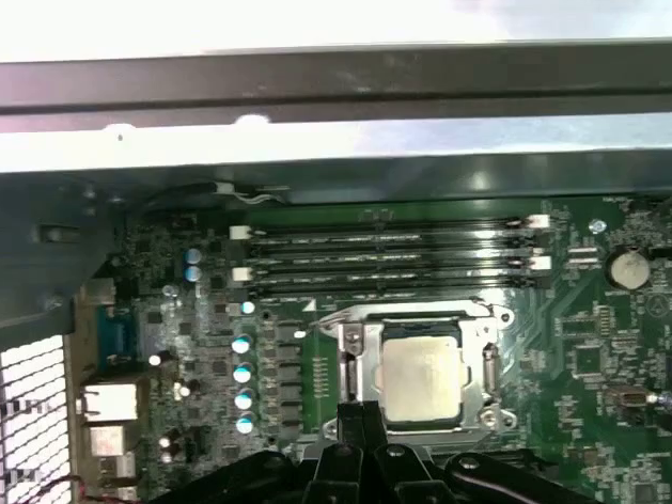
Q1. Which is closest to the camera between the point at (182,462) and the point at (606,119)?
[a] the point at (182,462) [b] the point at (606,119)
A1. b

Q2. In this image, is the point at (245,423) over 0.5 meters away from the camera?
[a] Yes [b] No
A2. b

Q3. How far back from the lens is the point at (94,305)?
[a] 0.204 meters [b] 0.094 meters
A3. a

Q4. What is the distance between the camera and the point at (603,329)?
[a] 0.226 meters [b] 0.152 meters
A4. a

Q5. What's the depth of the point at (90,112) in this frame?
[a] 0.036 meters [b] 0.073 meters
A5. b

